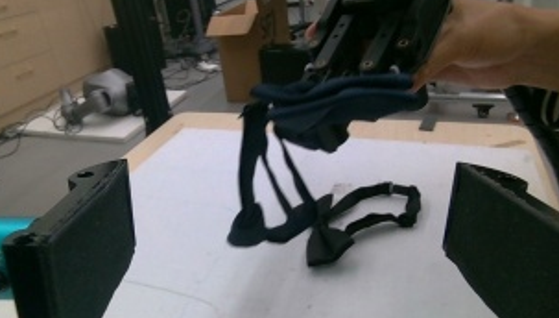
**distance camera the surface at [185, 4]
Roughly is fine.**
approximately 3.52 m

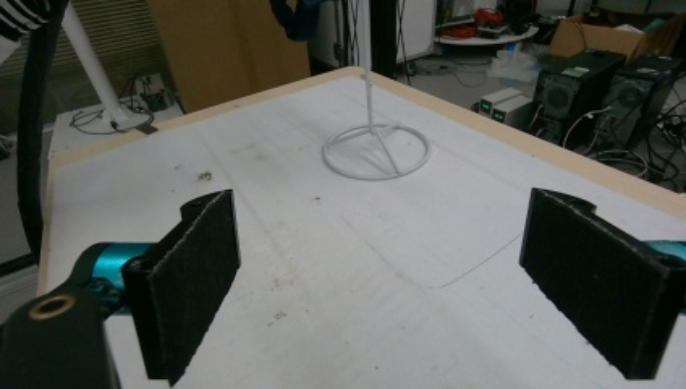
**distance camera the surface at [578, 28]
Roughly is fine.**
approximately 2.10 m

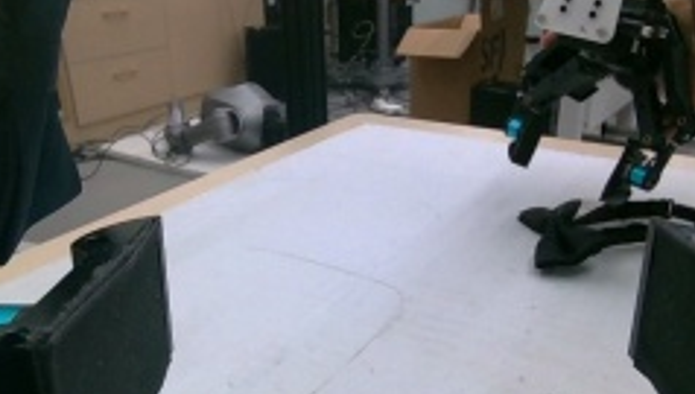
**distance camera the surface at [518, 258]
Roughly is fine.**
approximately 0.43 m

